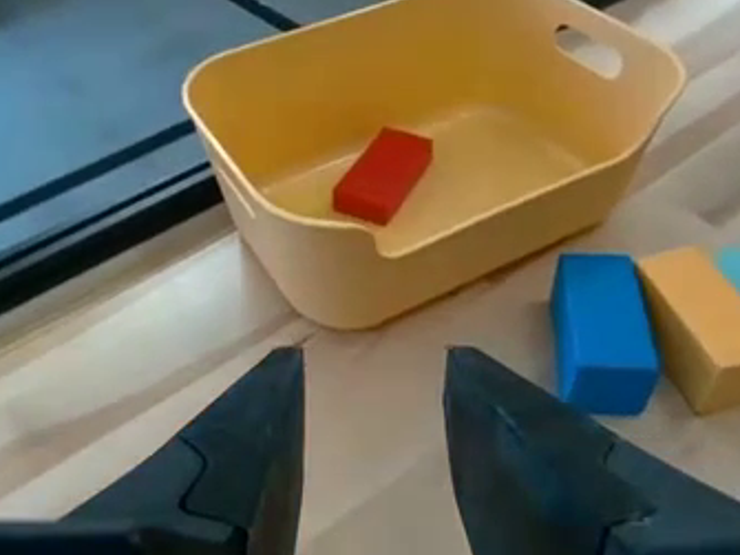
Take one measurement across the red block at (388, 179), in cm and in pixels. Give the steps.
Real size ≈ 3.3 cm
Edges: (359, 157), (407, 193)
Size in pixels = √((407 - 359)² + (193 - 157)²) = 60 px
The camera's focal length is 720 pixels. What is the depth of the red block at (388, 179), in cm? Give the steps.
Distance from the camera = focal length × real size / size in pixels = 720 × 3.3 / 60 = 39.6 cm
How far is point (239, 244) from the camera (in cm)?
37.1
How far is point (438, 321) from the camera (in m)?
0.323
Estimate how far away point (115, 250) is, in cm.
37.1
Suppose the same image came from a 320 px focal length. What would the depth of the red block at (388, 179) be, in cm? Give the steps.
Distance from the camera = focal length × real size / size in pixels = 320 × 3.3 / 60 = 17.6 cm
